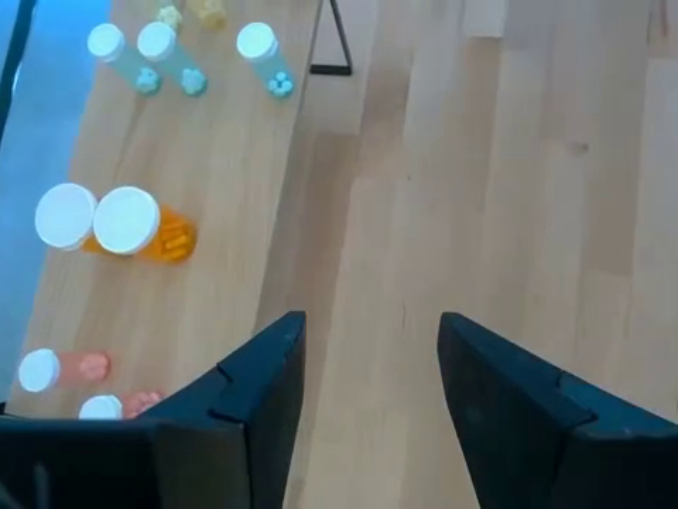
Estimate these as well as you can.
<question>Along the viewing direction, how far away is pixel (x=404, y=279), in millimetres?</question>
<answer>472 mm.</answer>
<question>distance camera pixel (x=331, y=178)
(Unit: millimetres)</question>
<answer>507 mm.</answer>
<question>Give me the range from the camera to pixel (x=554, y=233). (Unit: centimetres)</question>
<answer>45.5 cm.</answer>
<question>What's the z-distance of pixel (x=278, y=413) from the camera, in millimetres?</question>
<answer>75 mm.</answer>
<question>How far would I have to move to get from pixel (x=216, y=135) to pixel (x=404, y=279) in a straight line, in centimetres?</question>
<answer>23.0 cm.</answer>
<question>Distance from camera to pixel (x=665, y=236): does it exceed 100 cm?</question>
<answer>No.</answer>
